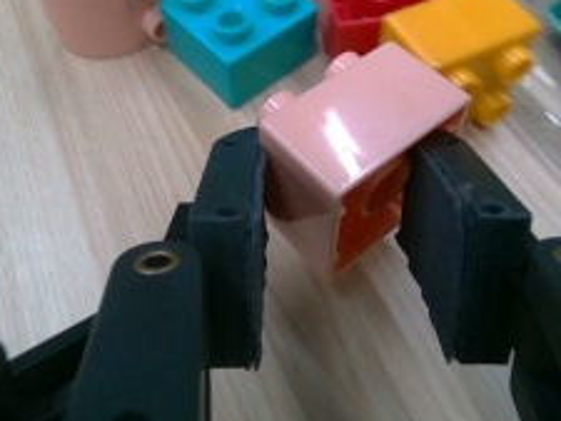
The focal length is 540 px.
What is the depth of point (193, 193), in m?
0.135
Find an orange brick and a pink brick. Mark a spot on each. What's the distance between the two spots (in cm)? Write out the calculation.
Orange brick: at (462, 38), depth ≈ 12.2 cm
Pink brick: at (357, 138), depth ≈ 8.4 cm
Offset across the image ≈ 3.6 cm
Depth offset = 12.2 − 8.4 = 3.8 cm
Distance = √(offset across the image² + depth offset²) = √(3.6² + 3.8²) = 5.2 cm
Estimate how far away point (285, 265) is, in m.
0.124
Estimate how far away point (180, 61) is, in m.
0.159
